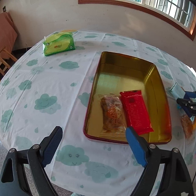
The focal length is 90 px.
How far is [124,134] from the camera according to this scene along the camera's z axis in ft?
0.564

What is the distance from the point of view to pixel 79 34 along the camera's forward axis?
0.439 m

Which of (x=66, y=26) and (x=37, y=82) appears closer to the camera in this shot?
(x=37, y=82)

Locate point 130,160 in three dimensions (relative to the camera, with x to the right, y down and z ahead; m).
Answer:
(0.068, 0.127, 0.150)

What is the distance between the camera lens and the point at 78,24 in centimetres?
94.5

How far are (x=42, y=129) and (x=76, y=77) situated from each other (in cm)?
16.4

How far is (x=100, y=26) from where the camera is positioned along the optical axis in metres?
0.923

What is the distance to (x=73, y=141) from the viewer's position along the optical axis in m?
0.167

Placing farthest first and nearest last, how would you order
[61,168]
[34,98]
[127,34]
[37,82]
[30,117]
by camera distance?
[127,34]
[37,82]
[34,98]
[30,117]
[61,168]

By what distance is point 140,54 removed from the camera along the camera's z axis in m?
0.357

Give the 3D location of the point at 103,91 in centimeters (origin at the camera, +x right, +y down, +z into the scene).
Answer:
(1.3, -1.5, 23.3)

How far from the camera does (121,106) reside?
0.632 ft

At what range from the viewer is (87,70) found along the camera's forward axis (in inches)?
10.70

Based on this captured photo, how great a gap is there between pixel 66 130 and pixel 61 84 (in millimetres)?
126

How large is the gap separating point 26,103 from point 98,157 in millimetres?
231

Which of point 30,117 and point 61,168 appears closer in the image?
point 61,168

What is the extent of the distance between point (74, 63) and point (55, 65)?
0.067 m
